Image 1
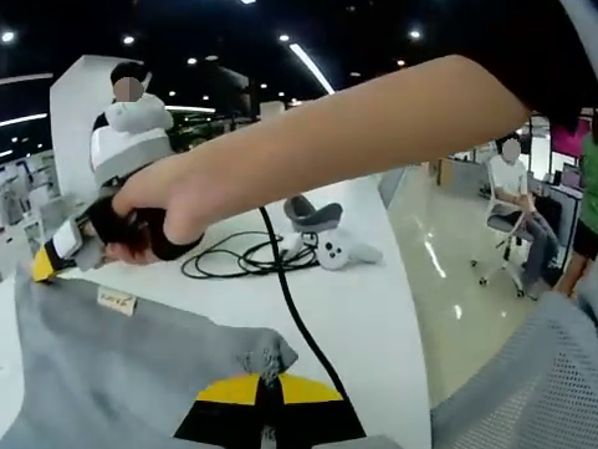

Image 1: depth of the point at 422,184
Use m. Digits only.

5.438

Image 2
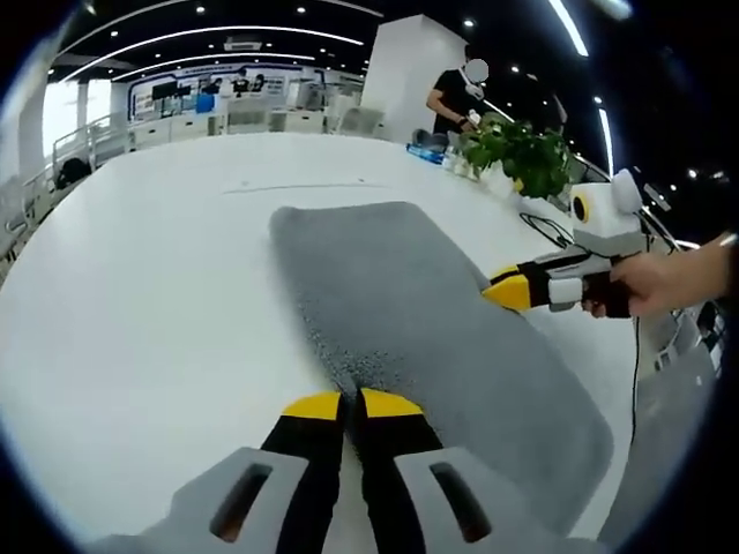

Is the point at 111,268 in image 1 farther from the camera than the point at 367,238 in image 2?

Yes

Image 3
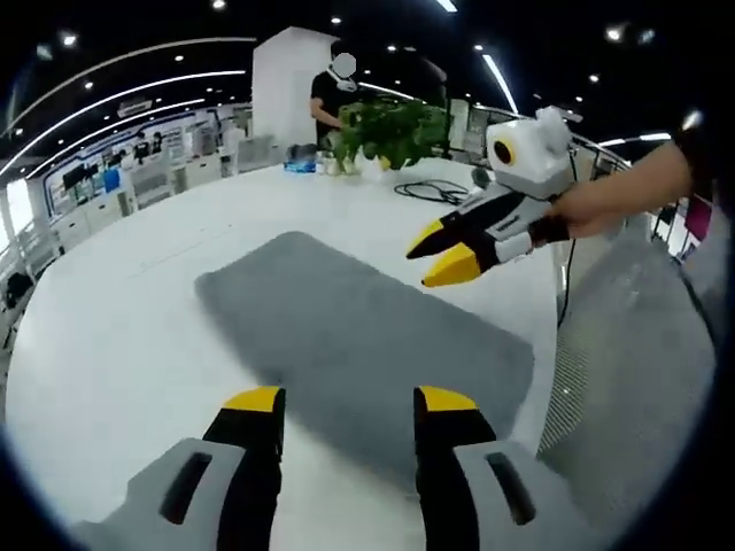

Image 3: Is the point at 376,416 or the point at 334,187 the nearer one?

point at 376,416

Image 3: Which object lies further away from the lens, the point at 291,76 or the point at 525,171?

point at 291,76

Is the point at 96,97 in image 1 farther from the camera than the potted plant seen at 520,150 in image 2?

Yes

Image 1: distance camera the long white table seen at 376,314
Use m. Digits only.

0.376

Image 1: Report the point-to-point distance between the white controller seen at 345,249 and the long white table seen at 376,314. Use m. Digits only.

0.166

